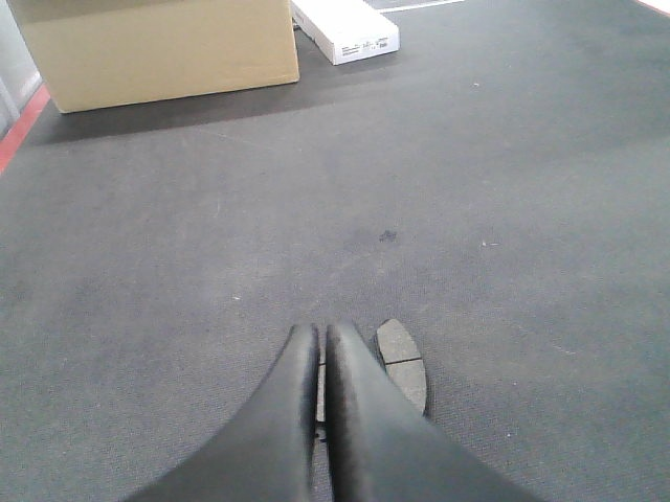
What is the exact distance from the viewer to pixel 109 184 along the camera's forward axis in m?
0.749

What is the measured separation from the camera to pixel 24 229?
2.234ft

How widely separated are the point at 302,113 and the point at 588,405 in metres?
0.612

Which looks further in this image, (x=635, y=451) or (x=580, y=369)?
(x=580, y=369)

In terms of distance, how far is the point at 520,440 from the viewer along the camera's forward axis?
0.388 m

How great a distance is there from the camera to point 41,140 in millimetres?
880

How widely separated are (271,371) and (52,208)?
710mm

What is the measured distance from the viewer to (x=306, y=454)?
7.4 cm

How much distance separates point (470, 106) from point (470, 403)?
0.533 m

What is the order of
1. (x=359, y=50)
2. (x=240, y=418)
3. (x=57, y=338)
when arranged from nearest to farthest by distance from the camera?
1. (x=240, y=418)
2. (x=57, y=338)
3. (x=359, y=50)

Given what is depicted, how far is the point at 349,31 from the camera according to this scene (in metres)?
1.008

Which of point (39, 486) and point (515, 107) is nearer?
point (39, 486)

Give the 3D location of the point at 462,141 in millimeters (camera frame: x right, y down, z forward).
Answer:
(198, -123, 734)

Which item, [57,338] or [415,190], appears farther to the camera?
[415,190]

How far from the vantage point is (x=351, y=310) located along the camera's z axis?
50.9 cm

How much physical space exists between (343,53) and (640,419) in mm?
796

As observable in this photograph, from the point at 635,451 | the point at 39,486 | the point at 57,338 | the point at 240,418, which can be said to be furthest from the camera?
the point at 57,338

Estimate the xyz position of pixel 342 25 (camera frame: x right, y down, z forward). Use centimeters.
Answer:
(4.1, -40.7, 103.8)

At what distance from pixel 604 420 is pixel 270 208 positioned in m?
0.423

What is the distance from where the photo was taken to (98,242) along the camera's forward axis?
64.3cm

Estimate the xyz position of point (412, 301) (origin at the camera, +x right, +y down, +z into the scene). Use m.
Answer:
(0.089, 0.072, 0.507)

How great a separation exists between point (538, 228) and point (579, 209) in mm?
60

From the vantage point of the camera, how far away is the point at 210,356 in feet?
1.585
